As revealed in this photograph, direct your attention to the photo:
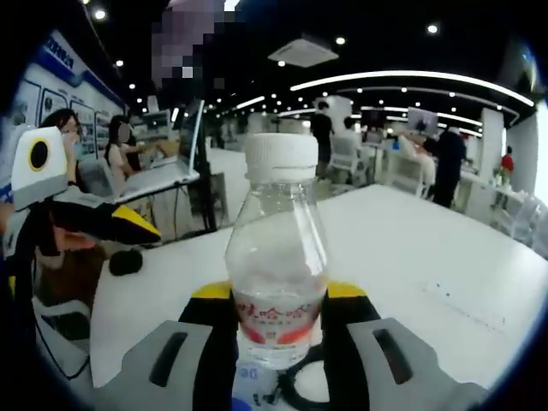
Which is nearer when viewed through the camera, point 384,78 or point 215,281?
point 215,281

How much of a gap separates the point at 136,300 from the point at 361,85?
18.565ft

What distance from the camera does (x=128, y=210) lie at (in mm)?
116

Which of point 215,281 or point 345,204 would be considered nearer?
point 215,281

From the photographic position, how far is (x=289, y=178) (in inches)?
2.78

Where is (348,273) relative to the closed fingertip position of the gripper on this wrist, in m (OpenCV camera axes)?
(0.123, 0.082, 0.184)

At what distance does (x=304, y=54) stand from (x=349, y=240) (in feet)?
10.585

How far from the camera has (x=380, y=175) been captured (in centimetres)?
311.2

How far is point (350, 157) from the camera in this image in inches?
96.96

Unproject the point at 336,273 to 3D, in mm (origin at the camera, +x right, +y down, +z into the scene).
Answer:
(110, 136, 315)

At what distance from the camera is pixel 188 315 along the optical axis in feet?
0.206

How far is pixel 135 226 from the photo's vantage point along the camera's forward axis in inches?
4.37

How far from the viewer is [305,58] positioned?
2478mm

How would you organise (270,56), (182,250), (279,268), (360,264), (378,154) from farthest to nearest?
(378,154), (270,56), (182,250), (360,264), (279,268)

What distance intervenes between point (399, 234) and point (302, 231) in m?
0.485

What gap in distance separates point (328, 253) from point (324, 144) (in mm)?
3160

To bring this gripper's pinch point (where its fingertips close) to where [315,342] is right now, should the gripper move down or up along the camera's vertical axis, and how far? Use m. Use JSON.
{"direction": "down", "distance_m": 0.131}

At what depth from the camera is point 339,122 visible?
8.300ft

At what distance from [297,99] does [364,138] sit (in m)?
2.539

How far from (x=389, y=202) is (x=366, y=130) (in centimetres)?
293.8

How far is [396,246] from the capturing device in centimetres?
37.7

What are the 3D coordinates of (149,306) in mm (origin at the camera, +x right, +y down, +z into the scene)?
(-221, 179, 215)

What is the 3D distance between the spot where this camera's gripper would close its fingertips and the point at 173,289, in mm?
265

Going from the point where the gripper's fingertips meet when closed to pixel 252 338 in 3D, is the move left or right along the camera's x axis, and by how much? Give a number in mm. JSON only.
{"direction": "left", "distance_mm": 27}

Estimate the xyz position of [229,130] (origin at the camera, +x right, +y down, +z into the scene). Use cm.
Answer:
(-130.1, -189.8, 444.9)

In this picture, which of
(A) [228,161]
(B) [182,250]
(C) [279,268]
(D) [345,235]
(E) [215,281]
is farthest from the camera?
(A) [228,161]

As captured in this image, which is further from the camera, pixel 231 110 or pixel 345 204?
pixel 231 110
